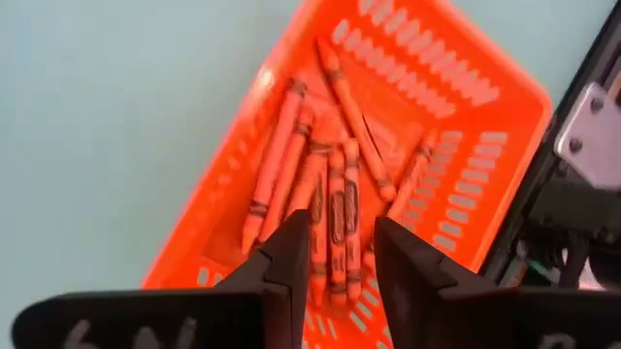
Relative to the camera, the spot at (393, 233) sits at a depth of 0.087 m.
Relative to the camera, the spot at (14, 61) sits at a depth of 0.123 m.
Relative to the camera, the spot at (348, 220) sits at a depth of 0.163 m.
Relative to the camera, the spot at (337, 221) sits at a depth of 0.161 m.
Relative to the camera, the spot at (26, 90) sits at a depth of 0.124 m.
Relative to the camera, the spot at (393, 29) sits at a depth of 0.134 m.
